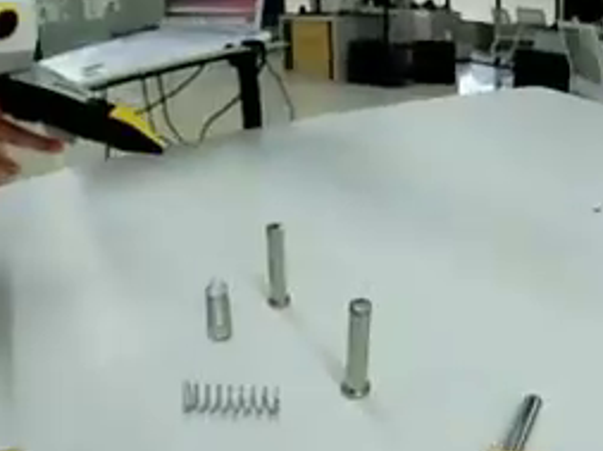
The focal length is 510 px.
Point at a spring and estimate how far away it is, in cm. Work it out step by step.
Position in the image: (213, 399)
Opposite edges: (181, 396), (279, 402)
Apparent size = √((279 - 181)² + (402 - 396)²) = 98 px
Physical size ≈ 5.4 cm
Distance = focal length · physical size / apparent size = 510 · 5.4 / 98 = 28.1 cm
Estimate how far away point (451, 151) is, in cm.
63.0
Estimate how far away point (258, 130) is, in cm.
79.7
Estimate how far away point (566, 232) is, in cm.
39.9
